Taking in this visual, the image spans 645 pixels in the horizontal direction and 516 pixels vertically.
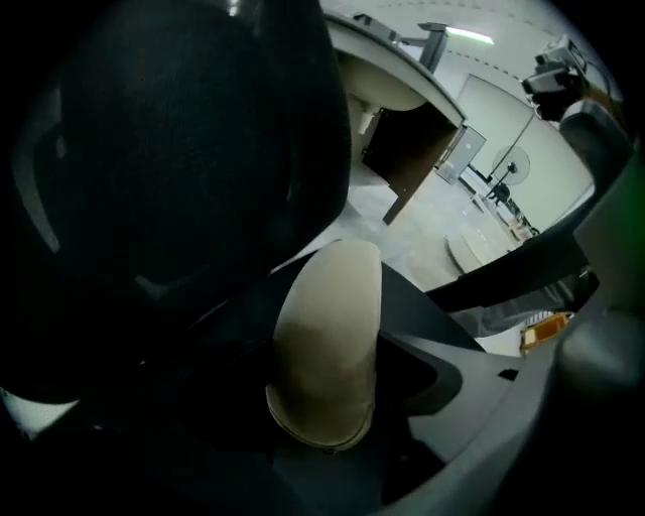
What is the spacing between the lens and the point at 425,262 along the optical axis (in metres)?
0.87

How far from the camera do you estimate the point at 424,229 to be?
3.497 feet

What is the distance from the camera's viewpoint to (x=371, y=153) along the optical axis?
2.844ft

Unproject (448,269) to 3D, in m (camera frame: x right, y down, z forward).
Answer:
(0.893, 0.057, 0.892)

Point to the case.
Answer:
(328, 343)

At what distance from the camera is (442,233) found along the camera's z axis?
1110mm

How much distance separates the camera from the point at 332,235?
81.6 centimetres

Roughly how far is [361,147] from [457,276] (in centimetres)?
111.1

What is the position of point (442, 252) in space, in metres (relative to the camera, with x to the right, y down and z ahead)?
(0.908, -0.069, 0.971)

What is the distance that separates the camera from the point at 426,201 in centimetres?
137.7

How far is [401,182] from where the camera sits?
2.575 feet

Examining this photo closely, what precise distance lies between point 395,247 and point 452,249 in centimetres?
51.1

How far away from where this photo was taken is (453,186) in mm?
2103

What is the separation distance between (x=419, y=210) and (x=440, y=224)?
0.25 metres

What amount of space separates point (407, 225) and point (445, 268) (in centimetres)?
41.6
